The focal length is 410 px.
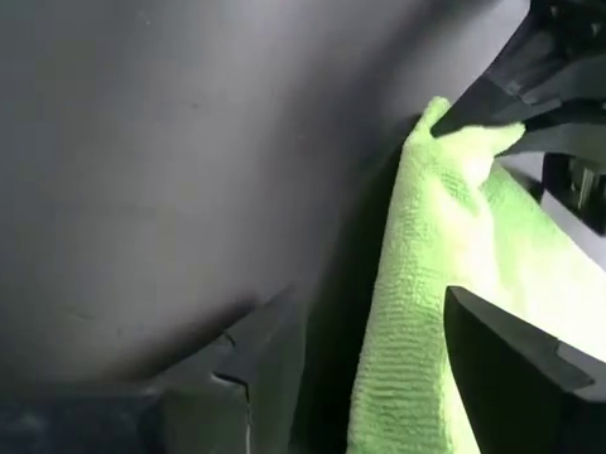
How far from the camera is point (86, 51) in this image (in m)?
0.10

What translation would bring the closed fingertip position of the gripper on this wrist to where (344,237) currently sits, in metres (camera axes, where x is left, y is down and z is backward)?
(0.007, -0.015, -0.027)

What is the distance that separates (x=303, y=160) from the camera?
0.432 ft

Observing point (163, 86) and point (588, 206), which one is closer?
point (163, 86)

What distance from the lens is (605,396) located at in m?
0.05

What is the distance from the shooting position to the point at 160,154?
0.10m

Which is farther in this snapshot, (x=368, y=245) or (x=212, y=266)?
(x=368, y=245)

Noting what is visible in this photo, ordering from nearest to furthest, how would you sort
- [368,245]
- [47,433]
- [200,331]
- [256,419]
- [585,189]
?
[47,433] → [256,419] → [200,331] → [368,245] → [585,189]

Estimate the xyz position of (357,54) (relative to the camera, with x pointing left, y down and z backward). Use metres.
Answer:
(-0.022, -0.069, -0.163)

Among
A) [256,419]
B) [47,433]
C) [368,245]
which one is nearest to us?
[47,433]

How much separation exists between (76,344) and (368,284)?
85 mm

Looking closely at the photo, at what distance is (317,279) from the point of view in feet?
0.41

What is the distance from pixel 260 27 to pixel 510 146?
0.11 metres

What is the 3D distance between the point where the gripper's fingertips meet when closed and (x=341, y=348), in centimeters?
2.6

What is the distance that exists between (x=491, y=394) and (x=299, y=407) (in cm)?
5.4

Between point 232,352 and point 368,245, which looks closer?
point 232,352

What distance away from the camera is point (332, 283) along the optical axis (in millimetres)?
127

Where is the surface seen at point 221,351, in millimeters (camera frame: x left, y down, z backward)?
(14, 21, -71)

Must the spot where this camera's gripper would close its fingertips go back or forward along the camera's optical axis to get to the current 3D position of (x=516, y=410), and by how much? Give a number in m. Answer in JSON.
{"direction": "back", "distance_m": 0.043}

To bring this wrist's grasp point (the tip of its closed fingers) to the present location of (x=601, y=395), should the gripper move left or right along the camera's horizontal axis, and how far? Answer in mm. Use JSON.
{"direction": "right", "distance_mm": 19}

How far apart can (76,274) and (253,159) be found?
0.179 feet

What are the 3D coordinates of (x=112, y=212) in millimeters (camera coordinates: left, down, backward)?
(42, -3, -94)

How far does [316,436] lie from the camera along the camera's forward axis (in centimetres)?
11.2

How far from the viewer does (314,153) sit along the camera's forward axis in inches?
5.35

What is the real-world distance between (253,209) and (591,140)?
0.15 m

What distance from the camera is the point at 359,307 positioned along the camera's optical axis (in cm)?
13.3

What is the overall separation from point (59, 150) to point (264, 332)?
0.06 metres
